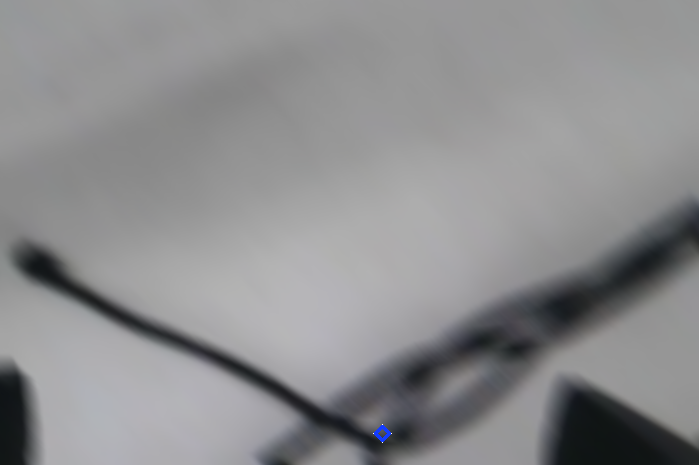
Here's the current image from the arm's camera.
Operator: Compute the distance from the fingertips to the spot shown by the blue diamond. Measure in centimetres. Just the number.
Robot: 18.5
